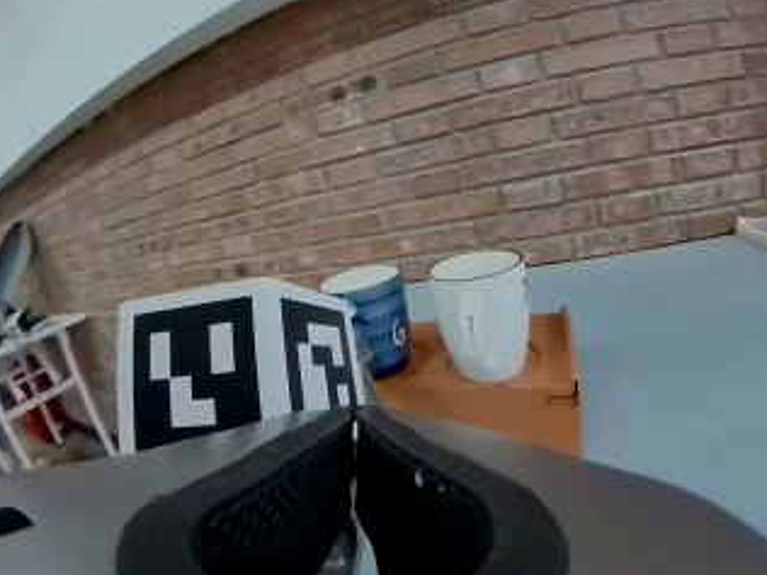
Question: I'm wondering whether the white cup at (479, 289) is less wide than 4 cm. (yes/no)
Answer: No.

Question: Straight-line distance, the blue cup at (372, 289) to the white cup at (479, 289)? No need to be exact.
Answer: Approx. 9 cm.

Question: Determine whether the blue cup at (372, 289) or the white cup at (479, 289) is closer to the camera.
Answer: The white cup.

